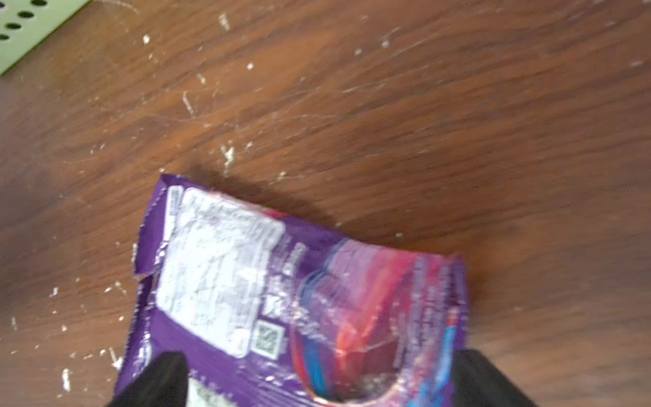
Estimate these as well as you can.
The depth of the bag near (276, 302) is 15 cm.
Looking through the camera, the spot at pixel (254, 265) is about 15 cm away.
The Euclidean distance from the spot at pixel (408, 377) to the bag near (276, 302) measures 6 cm.
From where the picture was taken, the spot at pixel (408, 377) is about 13 cm away.
In this image, the spot at pixel (288, 6) is behind the spot at pixel (351, 355) by roughly 3 cm.
